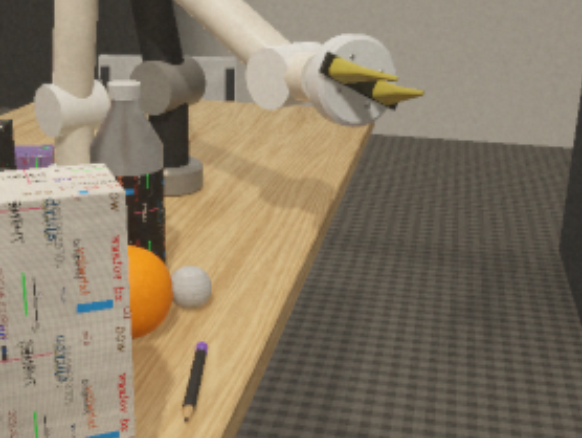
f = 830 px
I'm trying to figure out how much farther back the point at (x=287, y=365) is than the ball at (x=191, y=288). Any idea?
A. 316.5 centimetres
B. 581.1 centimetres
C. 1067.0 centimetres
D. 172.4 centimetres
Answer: D.
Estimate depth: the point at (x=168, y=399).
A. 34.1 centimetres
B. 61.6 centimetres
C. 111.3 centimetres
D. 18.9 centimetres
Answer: B.
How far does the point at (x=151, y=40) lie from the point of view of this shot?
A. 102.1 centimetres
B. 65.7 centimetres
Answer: A.
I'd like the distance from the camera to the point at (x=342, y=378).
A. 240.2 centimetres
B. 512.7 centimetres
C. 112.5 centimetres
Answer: A.
